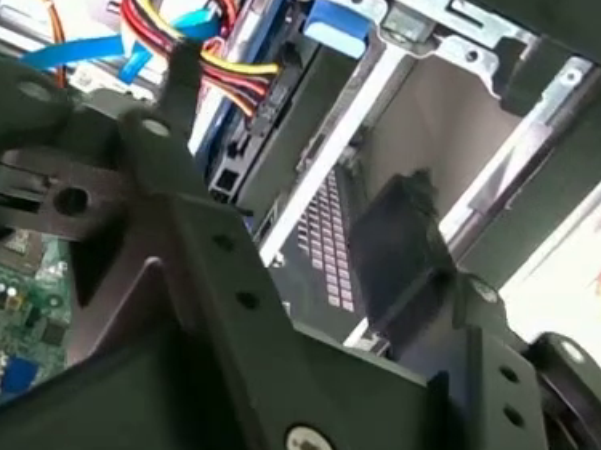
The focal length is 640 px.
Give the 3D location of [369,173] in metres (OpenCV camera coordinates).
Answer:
(0.035, -0.027, 0.333)

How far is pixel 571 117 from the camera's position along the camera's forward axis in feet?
0.561

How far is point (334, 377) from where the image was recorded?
8.7 centimetres

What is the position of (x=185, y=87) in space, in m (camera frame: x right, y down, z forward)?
(-0.024, -0.029, 0.131)

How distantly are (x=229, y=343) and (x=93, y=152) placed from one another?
4.5 centimetres

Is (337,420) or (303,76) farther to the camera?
(303,76)

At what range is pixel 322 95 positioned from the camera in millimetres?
185

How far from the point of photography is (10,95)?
0.093 meters

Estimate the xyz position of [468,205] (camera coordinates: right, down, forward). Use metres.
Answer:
(0.049, -0.006, 0.191)

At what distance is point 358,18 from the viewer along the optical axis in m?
0.168

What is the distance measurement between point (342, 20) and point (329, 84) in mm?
22

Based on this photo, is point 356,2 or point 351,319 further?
point 351,319

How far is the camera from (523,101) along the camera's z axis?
16.9 cm

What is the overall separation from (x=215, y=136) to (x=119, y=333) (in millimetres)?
116

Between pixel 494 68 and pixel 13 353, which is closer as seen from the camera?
pixel 494 68

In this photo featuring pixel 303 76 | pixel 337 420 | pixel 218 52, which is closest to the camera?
pixel 337 420

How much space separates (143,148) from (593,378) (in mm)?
85

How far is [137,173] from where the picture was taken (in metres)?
0.096

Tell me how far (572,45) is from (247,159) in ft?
0.308

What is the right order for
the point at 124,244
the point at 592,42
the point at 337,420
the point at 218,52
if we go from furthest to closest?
the point at 218,52 → the point at 592,42 → the point at 124,244 → the point at 337,420

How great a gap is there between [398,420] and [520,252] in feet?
0.394

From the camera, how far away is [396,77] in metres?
0.336

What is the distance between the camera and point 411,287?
12.9 cm
